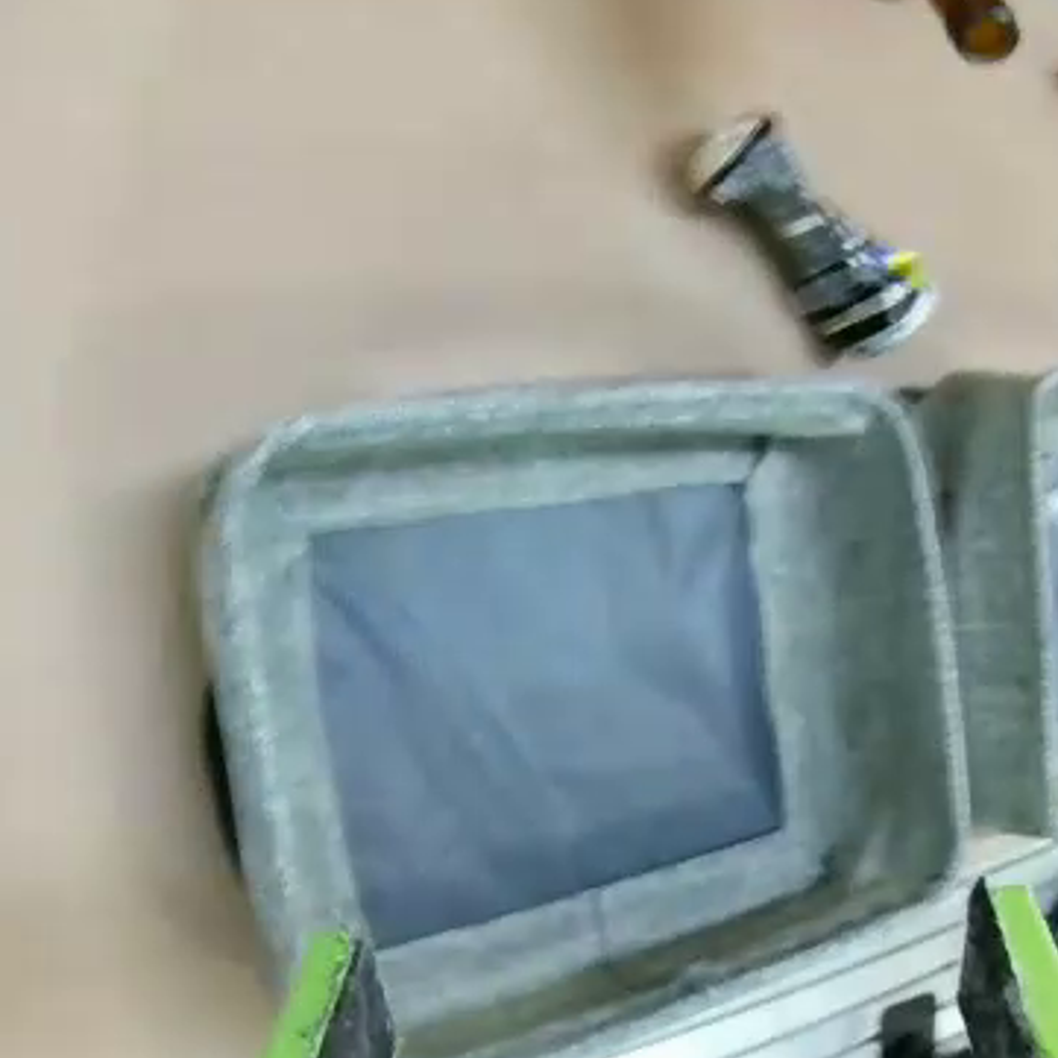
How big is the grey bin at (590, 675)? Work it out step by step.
Actual size: about 22.5 cm
Edge pixels: (543, 387), (636, 1036)
Apparent size = sqrt((636 - 543)^2 + (1036 - 387)^2) = 656 px
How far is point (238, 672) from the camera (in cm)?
30.8
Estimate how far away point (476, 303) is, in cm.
43.1
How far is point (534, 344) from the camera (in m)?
0.442
